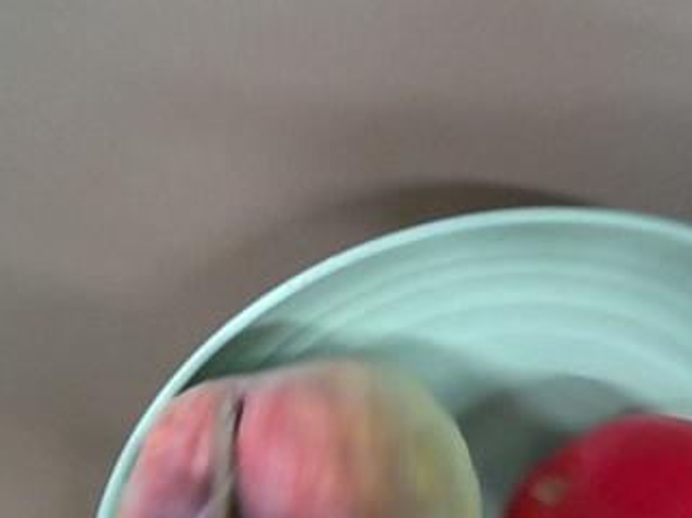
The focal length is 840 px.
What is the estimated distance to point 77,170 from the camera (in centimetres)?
22.1

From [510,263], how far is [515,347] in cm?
2.6

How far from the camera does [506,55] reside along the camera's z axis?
206mm

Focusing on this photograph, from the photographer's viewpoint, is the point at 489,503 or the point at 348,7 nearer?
the point at 348,7

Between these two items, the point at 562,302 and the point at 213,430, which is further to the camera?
the point at 562,302

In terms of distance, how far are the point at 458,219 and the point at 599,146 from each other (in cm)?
4.5

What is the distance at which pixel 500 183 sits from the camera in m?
0.21

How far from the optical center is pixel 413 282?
0.688 ft

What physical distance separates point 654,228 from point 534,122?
40 millimetres

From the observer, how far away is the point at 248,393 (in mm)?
175

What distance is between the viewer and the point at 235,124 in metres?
0.21

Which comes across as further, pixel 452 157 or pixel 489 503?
pixel 489 503

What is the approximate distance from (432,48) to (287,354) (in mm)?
85

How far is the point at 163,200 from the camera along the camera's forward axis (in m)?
0.22

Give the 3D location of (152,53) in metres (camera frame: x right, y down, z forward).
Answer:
(-0.048, -0.051, 0.212)

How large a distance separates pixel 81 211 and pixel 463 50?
10.7cm

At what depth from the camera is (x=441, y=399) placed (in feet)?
0.74

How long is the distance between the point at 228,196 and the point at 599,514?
11.9cm

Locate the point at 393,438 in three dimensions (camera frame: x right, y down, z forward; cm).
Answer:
(1.0, 3.7, 17.1)

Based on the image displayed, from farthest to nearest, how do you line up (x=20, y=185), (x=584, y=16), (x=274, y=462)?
1. (x=20, y=185)
2. (x=584, y=16)
3. (x=274, y=462)

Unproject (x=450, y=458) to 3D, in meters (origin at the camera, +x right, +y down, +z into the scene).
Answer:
(0.023, 0.043, 0.180)

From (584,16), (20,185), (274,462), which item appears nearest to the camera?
(274,462)

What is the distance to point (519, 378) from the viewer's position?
22.3 cm
